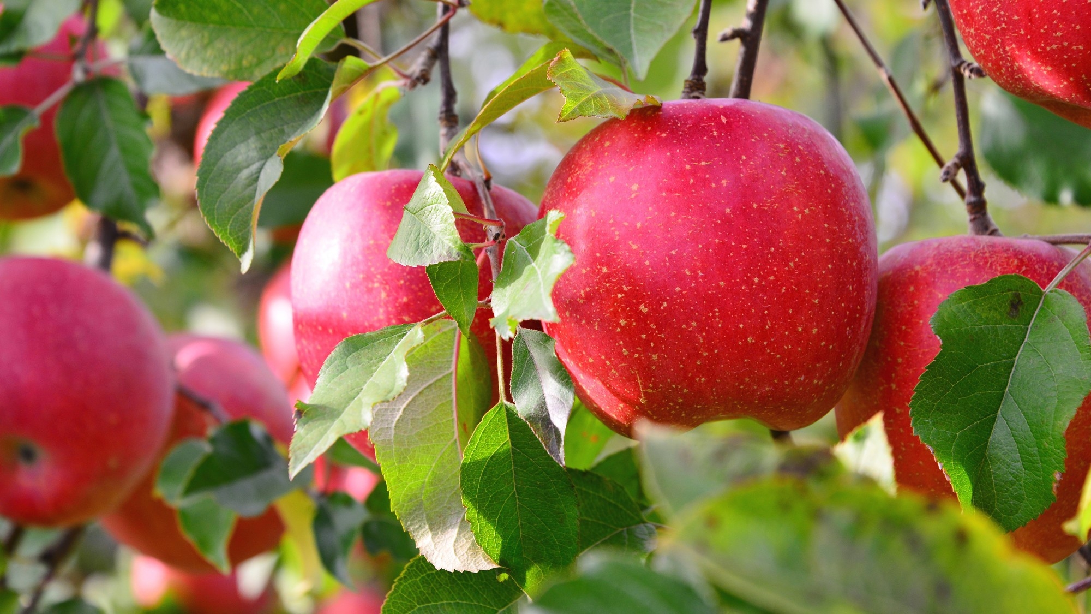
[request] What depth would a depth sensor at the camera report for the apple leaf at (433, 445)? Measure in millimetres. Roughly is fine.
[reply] Roughly 342 millimetres.
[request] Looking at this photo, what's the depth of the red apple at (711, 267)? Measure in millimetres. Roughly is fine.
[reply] Roughly 324 millimetres.
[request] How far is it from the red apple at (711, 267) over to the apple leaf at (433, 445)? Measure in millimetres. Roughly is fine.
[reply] Roughly 84 millimetres.
